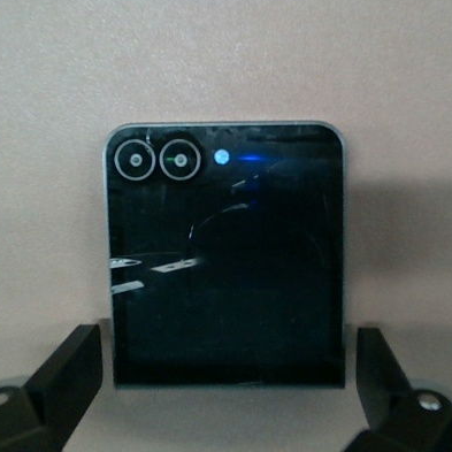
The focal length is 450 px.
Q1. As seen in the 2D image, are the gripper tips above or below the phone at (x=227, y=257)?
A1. below

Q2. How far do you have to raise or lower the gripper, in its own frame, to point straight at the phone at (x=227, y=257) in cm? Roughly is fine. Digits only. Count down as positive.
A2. -4

